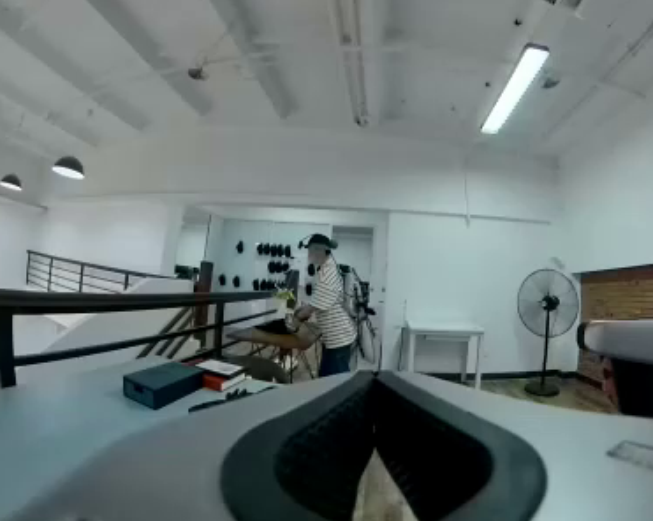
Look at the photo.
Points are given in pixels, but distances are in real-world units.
The point at (491, 247) and the point at (432, 203) sit about 99 centimetres from each other.
The point at (594, 132) and the point at (326, 370) sit about 418 centimetres from each other.
The point at (419, 58) and the point at (585, 305) sit about 368 centimetres from each other.
The camera depth at the point at (491, 247) is 304 centimetres.
From where the picture was taken, the point at (243, 95) is about 349 centimetres away.
The point at (326, 370) appears at a camera distance of 206 centimetres.
